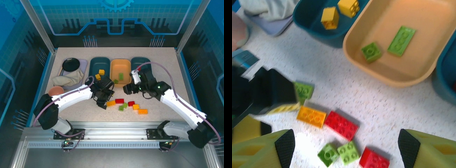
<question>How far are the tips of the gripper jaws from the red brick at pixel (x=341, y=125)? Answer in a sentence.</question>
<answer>From the end effector fingertips to the red brick at pixel (x=341, y=125) it is 17.9cm.</answer>
